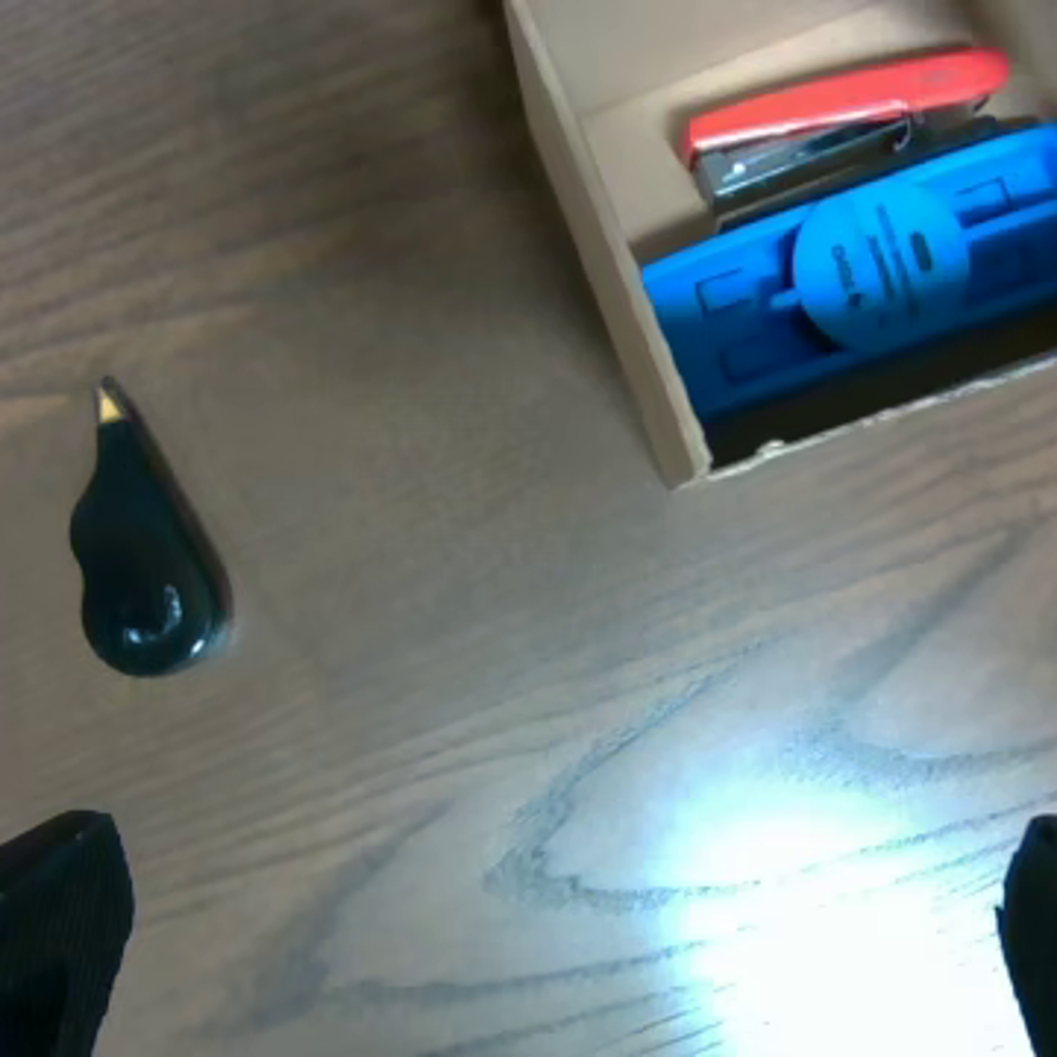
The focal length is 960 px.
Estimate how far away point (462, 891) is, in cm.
32.5
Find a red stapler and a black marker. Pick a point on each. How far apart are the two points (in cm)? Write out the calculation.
Red stapler: at (794, 136), depth ≈ 30.3 cm
Black marker: at (154, 606), depth ≈ 31.0 cm
Difference in the image plane ≈ 25.6 cm
Depth difference = 31.0 - 30.3 = 0.7 cm
Straight-line distance = sqrt(difference in the image plane^2 + depth difference^2) = sqrt(25.6^2 + 0.7^2) = 25.6 cm
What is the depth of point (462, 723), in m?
0.33
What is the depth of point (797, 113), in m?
0.30
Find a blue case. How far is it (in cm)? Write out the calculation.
Position in the image: (949, 245)
Edge pixels: (850, 190), (906, 348)
Apparent size = sqrt((906 - 850)^2 + (348 - 190)^2) = 168 px
Real size ≈ 5.2 cm
Depth = focal length * real size / apparent size = 960 * 5.2 / 168 = 29.7 cm
